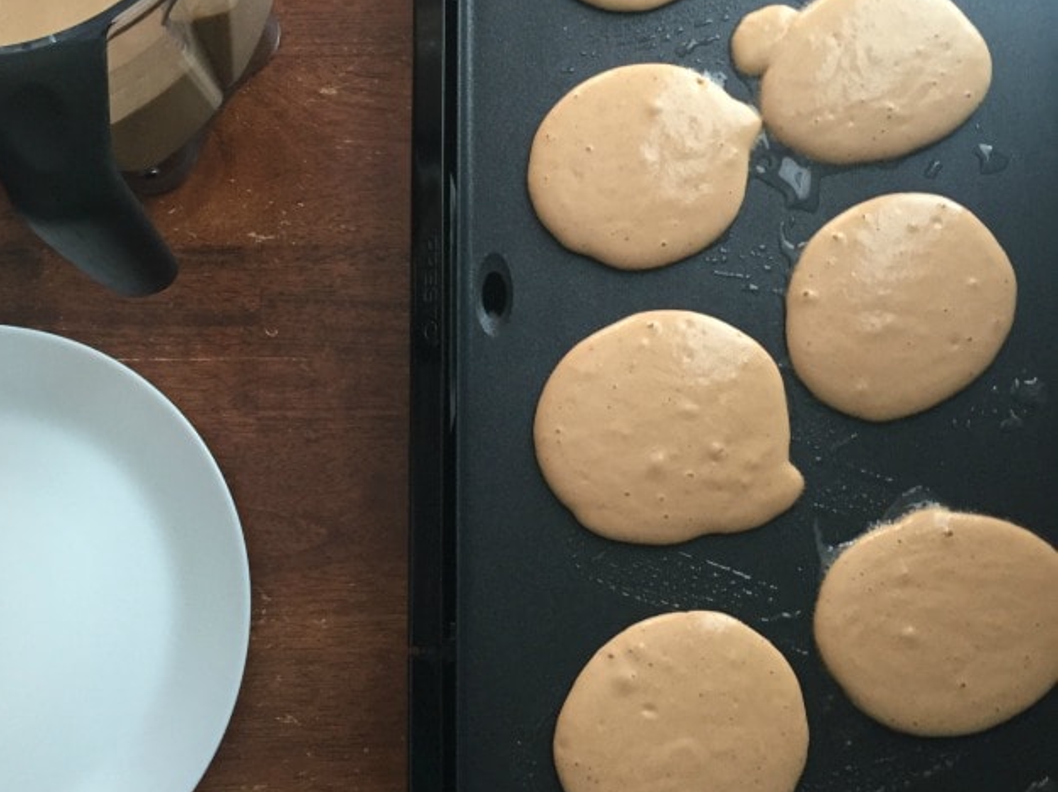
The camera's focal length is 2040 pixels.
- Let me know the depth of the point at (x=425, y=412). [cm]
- 86.8 cm or so.
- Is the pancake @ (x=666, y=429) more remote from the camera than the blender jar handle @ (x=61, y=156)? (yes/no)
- Yes.
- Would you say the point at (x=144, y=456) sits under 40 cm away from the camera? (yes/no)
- No.
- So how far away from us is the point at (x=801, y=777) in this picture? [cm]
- Roughly 85.0 cm.
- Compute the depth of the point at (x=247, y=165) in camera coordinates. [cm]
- Looks like 93.4 cm.
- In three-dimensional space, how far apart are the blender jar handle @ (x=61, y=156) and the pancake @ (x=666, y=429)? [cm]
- 29.4 cm
